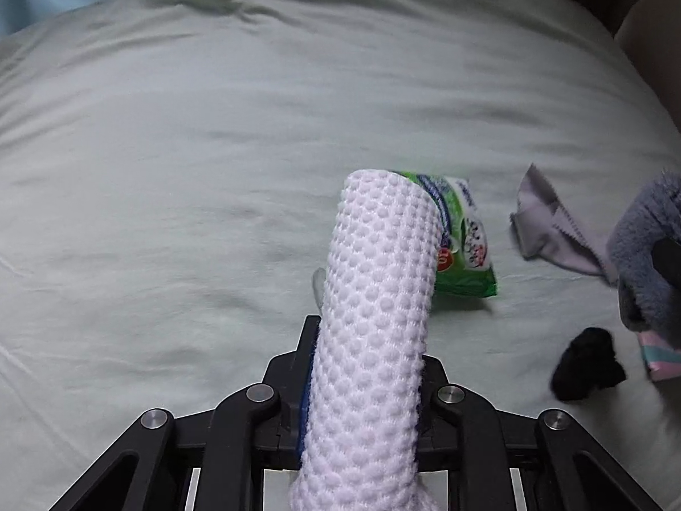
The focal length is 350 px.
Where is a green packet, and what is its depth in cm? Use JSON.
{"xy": [464, 267], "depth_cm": 22.9}
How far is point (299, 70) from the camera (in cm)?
33.7
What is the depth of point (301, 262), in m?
0.245
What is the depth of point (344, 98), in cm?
32.6
